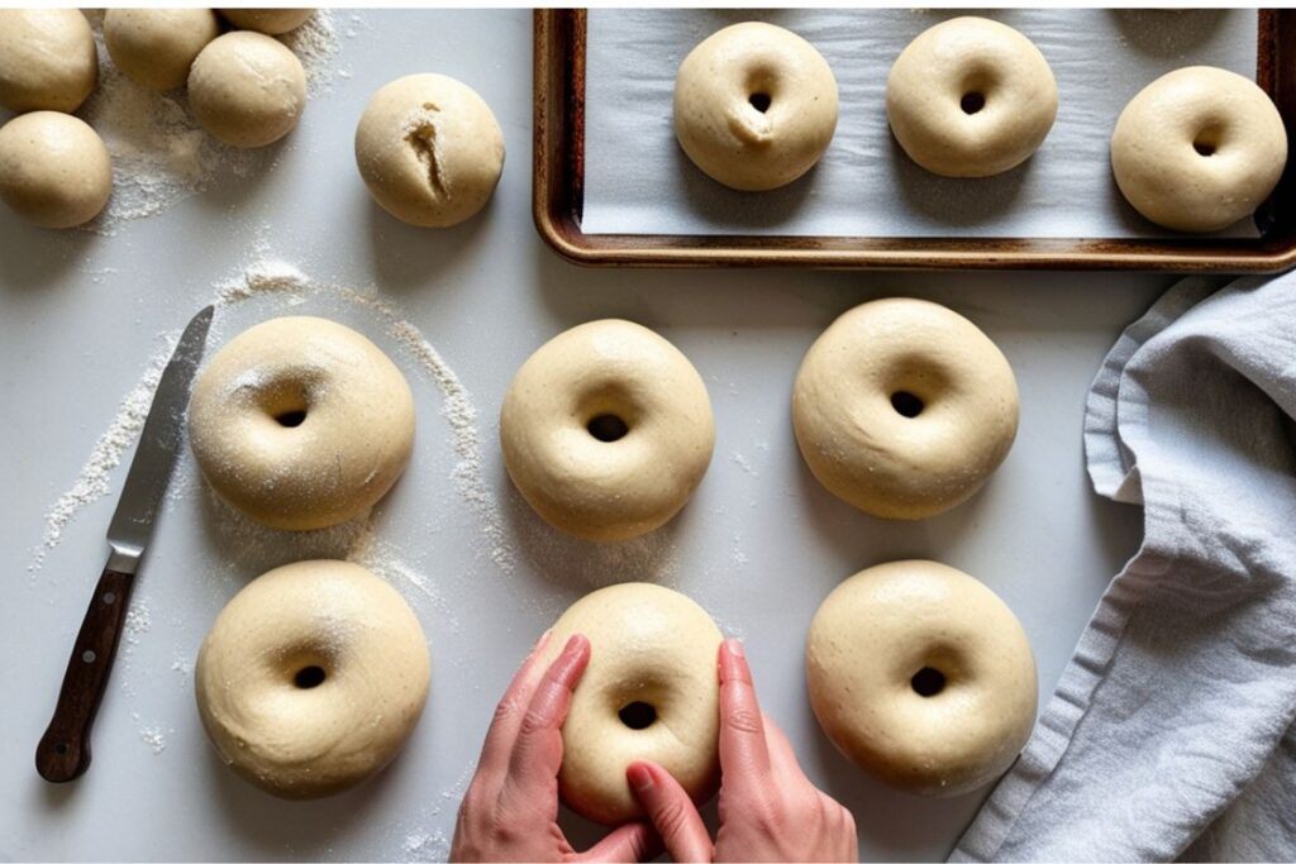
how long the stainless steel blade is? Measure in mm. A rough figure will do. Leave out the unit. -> 122
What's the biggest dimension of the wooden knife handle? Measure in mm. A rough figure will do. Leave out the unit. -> 95
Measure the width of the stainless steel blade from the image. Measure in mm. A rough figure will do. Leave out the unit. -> 17
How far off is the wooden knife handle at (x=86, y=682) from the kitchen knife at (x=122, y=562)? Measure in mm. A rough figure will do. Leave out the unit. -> 54
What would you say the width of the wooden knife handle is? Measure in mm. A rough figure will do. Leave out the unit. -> 19
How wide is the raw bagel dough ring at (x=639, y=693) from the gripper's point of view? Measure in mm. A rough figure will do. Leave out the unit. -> 100
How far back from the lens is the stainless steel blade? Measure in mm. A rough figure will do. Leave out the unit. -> 763
